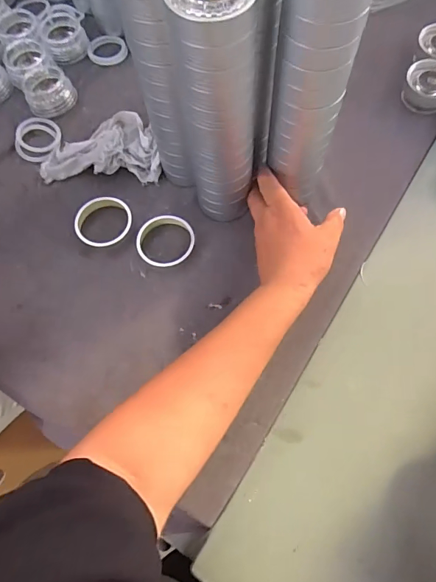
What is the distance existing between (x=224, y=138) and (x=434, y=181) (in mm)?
286

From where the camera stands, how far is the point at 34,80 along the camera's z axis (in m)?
0.538

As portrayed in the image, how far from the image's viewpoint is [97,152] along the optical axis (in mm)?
500

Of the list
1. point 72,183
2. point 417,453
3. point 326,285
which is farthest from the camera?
point 72,183

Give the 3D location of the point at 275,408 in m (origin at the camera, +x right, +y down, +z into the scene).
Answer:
(0.060, 0.121, 0.424)

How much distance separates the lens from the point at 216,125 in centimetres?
37.2

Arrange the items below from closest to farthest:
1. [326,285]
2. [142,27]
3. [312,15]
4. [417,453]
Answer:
[312,15] → [142,27] → [417,453] → [326,285]

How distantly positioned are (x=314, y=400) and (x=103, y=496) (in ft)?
0.760

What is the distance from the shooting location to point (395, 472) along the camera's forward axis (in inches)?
15.69

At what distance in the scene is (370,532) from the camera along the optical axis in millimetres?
383

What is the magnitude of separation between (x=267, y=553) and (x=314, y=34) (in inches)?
17.32

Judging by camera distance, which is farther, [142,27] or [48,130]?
[48,130]

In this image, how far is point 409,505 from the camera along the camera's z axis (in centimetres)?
38.7

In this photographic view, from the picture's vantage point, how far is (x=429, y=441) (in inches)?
15.93

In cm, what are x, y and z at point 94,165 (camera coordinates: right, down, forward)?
(-14.8, -15.1, 50.2)

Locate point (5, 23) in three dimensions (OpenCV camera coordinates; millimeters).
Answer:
(-293, -370, 580)

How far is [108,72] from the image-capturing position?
573 mm

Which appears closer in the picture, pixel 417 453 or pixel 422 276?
pixel 417 453

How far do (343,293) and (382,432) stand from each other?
0.151 m

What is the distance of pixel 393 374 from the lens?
1.400 ft

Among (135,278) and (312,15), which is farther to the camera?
(135,278)

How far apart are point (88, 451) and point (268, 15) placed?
369 mm

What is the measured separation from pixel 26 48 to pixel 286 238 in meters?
0.456
